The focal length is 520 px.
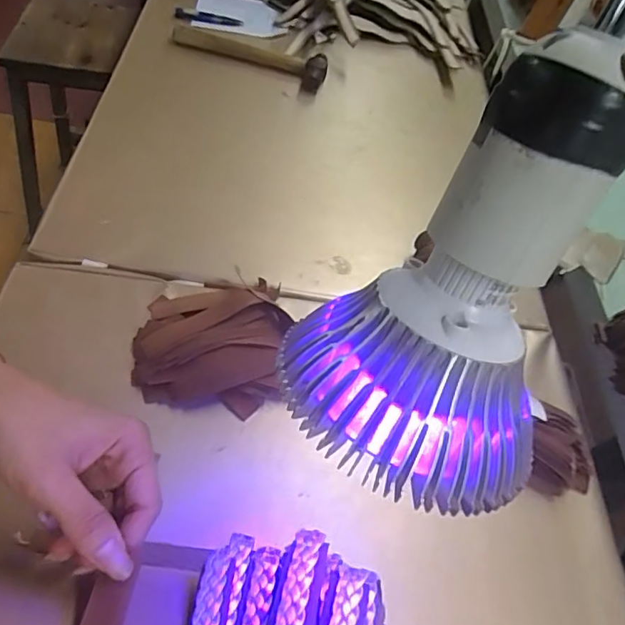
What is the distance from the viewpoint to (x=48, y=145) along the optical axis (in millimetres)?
1387

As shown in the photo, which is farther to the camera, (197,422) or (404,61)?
(404,61)

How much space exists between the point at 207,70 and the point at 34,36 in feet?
1.638

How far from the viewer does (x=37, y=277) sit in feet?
1.505

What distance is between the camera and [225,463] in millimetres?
406

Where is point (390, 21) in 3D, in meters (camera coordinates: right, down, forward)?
(0.118, -0.443, 0.780)

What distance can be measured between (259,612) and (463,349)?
185 millimetres

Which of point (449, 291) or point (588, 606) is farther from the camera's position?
point (588, 606)

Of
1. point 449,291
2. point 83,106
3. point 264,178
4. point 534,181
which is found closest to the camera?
point 534,181

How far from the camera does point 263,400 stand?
43.1 centimetres

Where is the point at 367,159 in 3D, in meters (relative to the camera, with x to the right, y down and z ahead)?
(0.064, -0.182, 0.615)

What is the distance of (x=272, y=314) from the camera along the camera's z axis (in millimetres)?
458

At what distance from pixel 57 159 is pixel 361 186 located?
1.156 metres

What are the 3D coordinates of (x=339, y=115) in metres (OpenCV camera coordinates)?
(0.035, -0.256, 0.669)

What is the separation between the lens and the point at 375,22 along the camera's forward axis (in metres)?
0.774

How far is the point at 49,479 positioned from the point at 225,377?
0.194 m

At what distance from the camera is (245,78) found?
0.683 metres

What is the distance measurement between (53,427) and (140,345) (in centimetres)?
17.4

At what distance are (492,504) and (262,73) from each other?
66.0 cm

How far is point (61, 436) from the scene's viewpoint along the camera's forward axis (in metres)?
0.254

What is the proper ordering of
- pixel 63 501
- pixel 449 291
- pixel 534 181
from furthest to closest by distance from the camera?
pixel 63 501 > pixel 449 291 > pixel 534 181

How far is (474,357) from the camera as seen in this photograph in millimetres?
150

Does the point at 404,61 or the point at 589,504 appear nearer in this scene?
the point at 589,504
